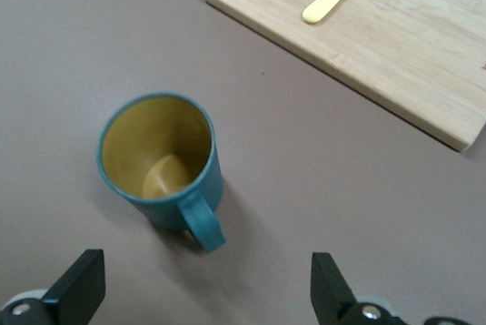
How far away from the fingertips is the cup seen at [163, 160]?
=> Approximately 6.8 inches.
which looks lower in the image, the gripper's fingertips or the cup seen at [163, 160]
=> The gripper's fingertips.
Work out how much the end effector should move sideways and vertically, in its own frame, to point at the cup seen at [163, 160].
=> Left 2.1 inches, then up 1.1 inches.
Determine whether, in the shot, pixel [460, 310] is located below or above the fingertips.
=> Below.
